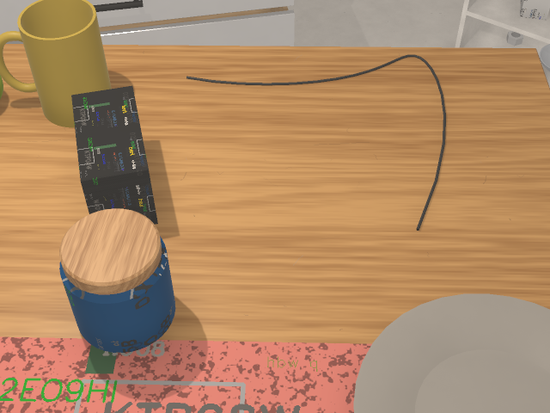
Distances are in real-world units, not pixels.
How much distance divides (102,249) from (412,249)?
0.955 feet

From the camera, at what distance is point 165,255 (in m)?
0.63

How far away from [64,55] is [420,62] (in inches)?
16.17

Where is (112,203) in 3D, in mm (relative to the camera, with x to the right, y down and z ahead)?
(-150, -3, 719)

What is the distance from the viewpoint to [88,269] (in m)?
0.59

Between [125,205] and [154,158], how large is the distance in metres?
0.10

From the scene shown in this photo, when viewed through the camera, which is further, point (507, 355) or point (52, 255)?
point (52, 255)

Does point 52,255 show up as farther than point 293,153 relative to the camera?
No

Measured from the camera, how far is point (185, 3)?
1309mm

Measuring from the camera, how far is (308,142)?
2.730 feet

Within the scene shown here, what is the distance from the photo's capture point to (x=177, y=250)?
733mm

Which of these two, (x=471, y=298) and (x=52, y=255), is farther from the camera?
(x=52, y=255)

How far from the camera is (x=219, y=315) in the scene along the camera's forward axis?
68.4cm

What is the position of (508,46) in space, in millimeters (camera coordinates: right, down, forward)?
(624, -429, 2086)

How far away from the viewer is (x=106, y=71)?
839 mm

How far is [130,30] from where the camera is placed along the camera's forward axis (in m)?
1.33

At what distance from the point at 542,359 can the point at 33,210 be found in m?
0.49
